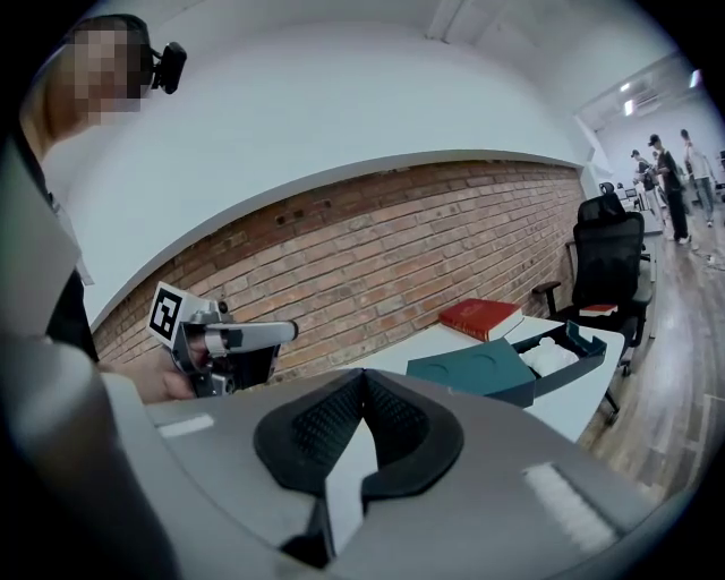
Query: What distance separates pixel [399, 232] from the box at [475, 369]? In inches, please. Reply in plain English.
Result: roughly 21.9 inches
Query: What distance separates pixel [466, 314] from pixel [380, 229]? In inches, please. Reply in plain English.
Result: roughly 18.3 inches
Query: What distance separates pixel [261, 330] from pixel [295, 279]? In inches, please. Reply in plain English.
Result: roughly 18.7 inches
Query: What distance separates pixel [235, 249] from pixel [306, 192]? In inches, please. Reply in plain English.
Result: roughly 14.6 inches
